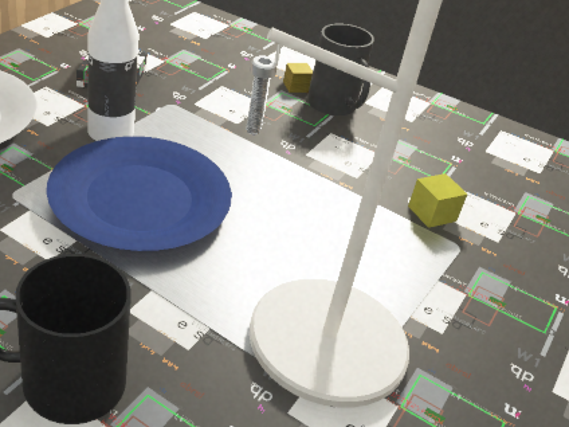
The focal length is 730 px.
**Which is at less depth: the mug located at [334, 83] or the bolt located at [259, 91]?**
The bolt is the nearer one.

**How far does the spot at pixel [15, 254] lie from the point of view of this shot? Use millimeters. No need to be exact.**
732 mm, roughly.

**How far off is the spot at pixel [244, 249] from whoever took this picture? Use millimeters. No need to be exact.**
Depth: 799 mm.

**Can you tell how far the spot at pixel [86, 365] is from the camera? Use millimeters. No need to be exact.**
Somewhere near 555 mm.

**distance from camera to the spot at pixel [105, 357]? Use millimeters. No need to be exact.**
I'd estimate 562 mm.

**how far the mug located at [334, 83] from the spot at pixel [105, 357]
Use millimeters. No need to be exact.**
roughly 580 mm

**In this photo, does the spot at pixel [105, 379] lie less than 1000 mm from the point the shot was taken from?**
yes

